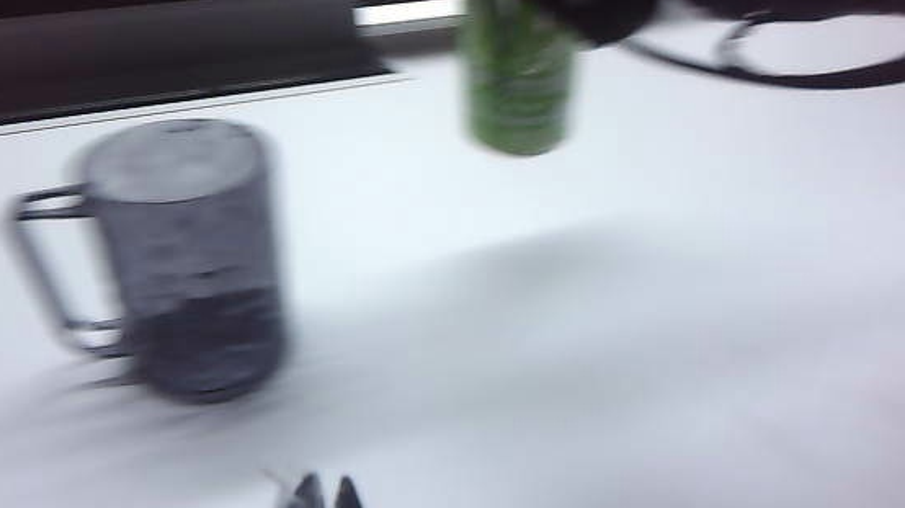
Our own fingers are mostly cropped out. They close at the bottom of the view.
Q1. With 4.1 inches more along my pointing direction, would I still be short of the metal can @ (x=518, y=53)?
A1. yes

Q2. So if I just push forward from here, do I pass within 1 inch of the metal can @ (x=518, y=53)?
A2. no

